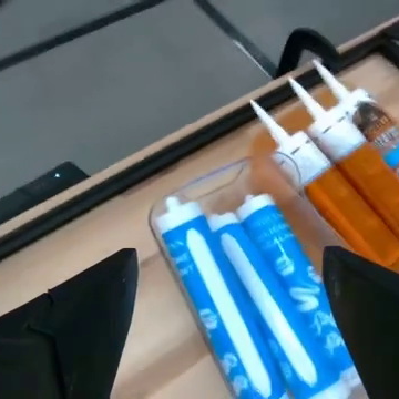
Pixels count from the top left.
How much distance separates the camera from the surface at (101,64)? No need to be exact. I'd say 181 centimetres.
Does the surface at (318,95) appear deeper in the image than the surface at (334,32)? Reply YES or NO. NO
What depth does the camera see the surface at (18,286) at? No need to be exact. It's 42 centimetres away.
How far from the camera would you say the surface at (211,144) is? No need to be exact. I'd say 52 centimetres.
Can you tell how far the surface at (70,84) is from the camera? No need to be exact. About 175 centimetres from the camera.
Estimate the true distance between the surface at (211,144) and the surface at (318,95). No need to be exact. Roughly 18 centimetres.
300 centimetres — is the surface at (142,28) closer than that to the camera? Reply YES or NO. YES
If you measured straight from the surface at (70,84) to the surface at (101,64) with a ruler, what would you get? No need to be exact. I'd say 19 centimetres.
